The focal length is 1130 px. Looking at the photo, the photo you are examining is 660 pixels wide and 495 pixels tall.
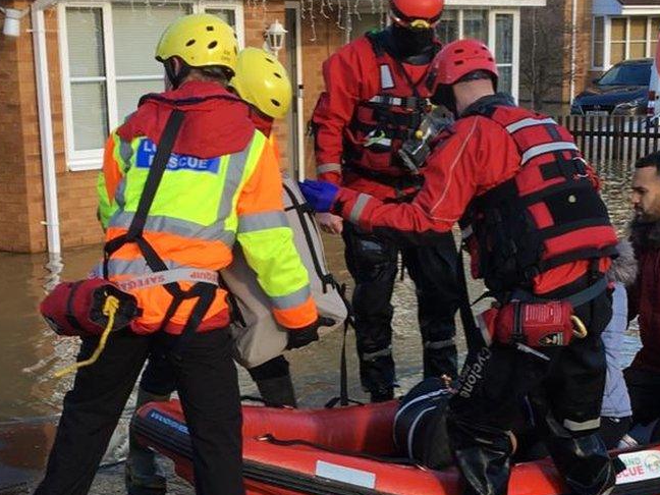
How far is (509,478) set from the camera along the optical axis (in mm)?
4499

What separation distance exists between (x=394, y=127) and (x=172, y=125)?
2055 millimetres

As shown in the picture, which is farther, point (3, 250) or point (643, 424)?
point (3, 250)

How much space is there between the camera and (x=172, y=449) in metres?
4.53

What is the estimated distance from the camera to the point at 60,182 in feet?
35.4

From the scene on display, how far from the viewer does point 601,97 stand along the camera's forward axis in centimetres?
2737

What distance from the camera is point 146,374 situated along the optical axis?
16.7 ft

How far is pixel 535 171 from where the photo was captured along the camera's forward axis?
4154mm

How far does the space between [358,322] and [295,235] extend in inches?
43.3

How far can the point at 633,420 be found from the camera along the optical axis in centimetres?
538

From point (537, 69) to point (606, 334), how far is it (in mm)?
27525

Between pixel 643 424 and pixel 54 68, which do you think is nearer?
pixel 643 424

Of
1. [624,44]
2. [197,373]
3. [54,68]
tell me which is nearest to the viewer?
[197,373]

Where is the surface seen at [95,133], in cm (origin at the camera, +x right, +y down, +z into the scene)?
(-232, -112, 1121)

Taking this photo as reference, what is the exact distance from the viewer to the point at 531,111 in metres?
4.52

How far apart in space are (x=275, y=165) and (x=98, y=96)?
24.7ft

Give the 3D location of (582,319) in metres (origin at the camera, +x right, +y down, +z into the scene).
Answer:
(0.94, 0.27, 4.18)

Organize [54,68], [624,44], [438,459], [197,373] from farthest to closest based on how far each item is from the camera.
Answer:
[624,44], [54,68], [438,459], [197,373]

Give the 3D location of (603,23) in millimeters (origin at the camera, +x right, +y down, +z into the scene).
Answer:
(8233, -6733, 33702)

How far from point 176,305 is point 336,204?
1.17 m

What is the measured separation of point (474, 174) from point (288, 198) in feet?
3.24

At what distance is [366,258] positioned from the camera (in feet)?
18.6

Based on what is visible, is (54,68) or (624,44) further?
(624,44)
